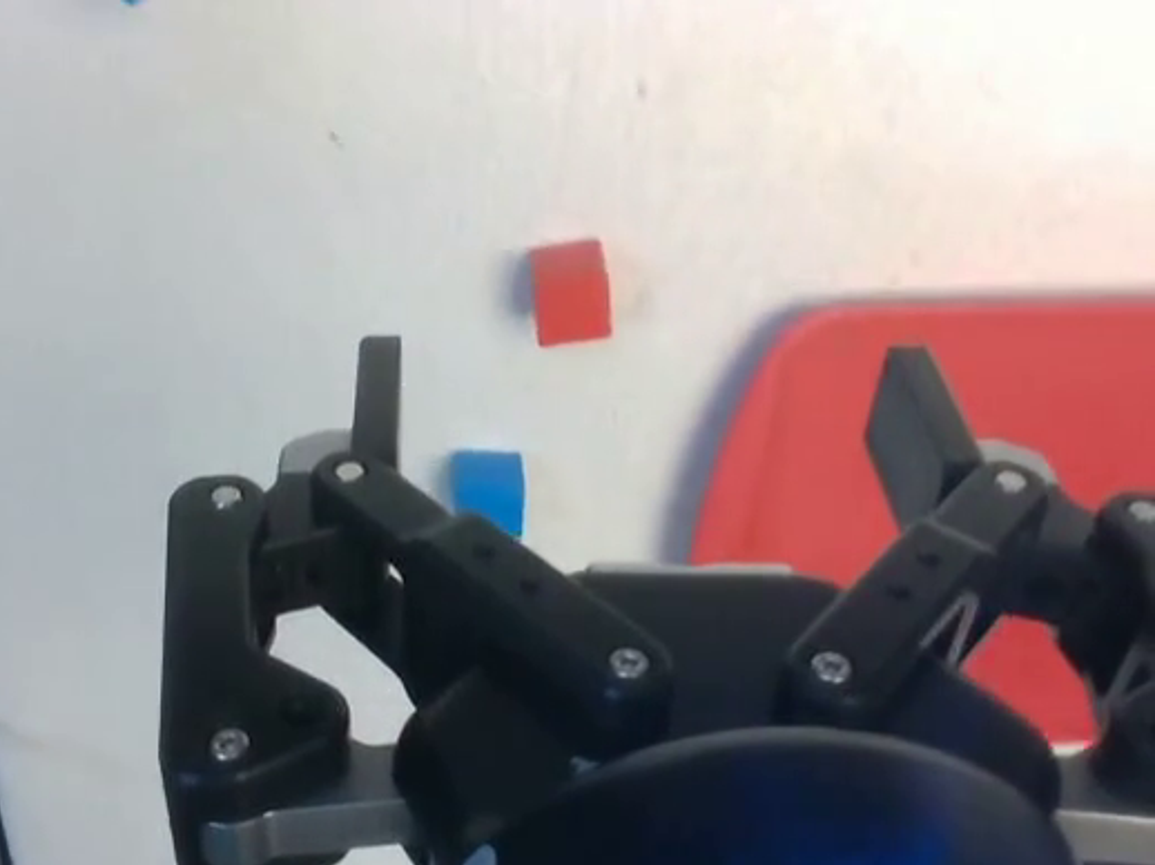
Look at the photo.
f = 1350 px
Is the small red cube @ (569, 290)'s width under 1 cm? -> no
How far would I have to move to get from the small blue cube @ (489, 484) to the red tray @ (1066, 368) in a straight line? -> 24.6 cm
